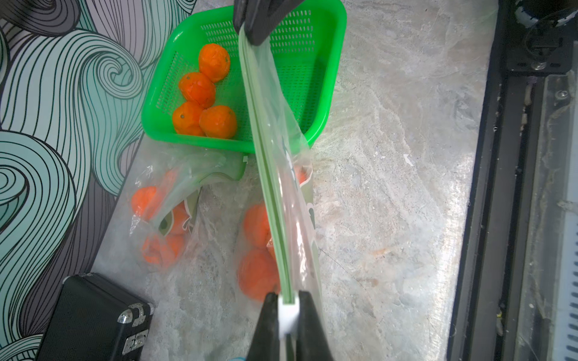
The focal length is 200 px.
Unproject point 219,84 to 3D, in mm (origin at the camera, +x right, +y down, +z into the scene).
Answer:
(-156, -221, 482)

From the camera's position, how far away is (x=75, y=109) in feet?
1.458

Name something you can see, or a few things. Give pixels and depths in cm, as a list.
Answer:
- white plastic slider (288, 315): 7.9 cm

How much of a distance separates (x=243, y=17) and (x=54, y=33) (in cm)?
55.6

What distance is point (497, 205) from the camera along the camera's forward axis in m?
0.273

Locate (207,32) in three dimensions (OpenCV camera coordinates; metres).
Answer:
(-0.171, -0.311, 0.443)

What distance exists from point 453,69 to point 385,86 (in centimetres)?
10.2

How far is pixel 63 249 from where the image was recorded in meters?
0.472

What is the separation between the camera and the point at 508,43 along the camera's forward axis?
0.990 ft

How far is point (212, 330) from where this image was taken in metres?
0.364

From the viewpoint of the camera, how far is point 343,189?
0.343 m

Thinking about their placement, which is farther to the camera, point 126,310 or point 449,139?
point 126,310

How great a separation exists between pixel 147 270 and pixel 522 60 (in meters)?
0.741

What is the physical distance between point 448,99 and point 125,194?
27.94 inches

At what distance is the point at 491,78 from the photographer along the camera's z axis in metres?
0.307

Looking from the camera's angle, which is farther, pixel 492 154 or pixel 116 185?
pixel 116 185

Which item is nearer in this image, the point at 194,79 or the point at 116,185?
the point at 194,79

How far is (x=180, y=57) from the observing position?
1.460 feet
